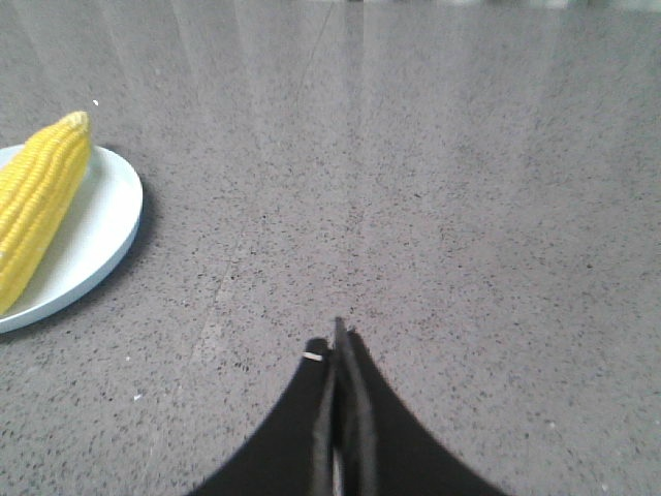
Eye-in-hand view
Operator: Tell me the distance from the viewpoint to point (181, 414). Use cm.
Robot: Looks like 27.2 cm.
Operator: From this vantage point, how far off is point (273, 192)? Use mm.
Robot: Looks like 396 mm.
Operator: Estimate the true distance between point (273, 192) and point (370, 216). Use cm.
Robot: Straight line: 8.0 cm.
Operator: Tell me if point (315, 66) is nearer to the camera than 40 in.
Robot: Yes.
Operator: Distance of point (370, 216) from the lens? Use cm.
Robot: About 37.4 cm.
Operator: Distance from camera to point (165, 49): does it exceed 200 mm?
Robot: Yes.
